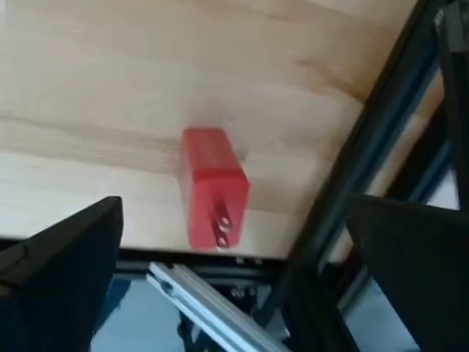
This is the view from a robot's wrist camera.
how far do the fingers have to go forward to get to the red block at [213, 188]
6.6 cm.
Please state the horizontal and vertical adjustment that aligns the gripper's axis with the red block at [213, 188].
0.7 cm to the left; 2.4 cm down.
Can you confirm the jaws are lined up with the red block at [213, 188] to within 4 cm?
Yes.
